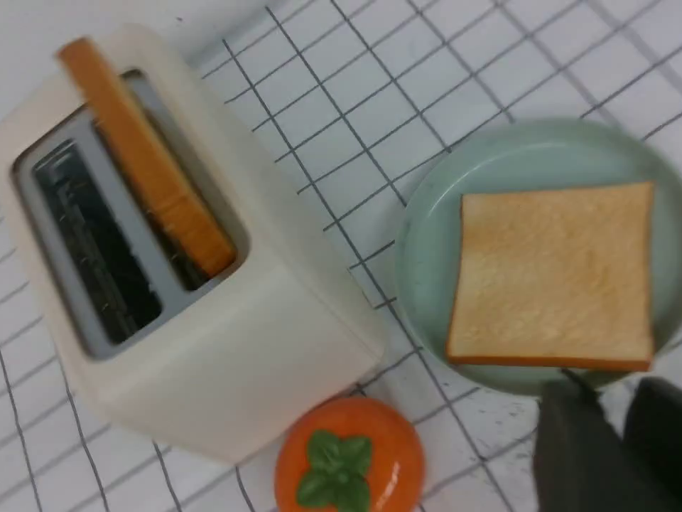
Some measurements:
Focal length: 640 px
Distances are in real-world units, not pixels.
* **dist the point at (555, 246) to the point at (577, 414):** 307 mm
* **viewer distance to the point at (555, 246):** 390 mm
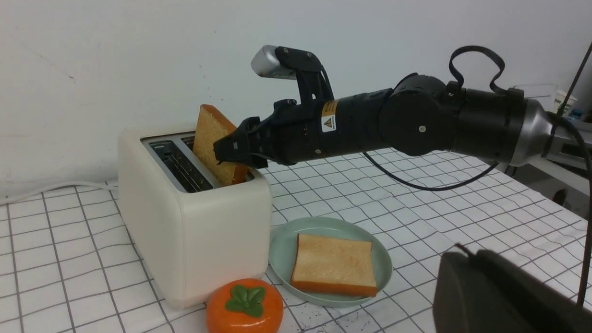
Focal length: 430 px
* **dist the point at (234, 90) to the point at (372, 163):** 339 mm
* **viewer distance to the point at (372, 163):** 946 mm
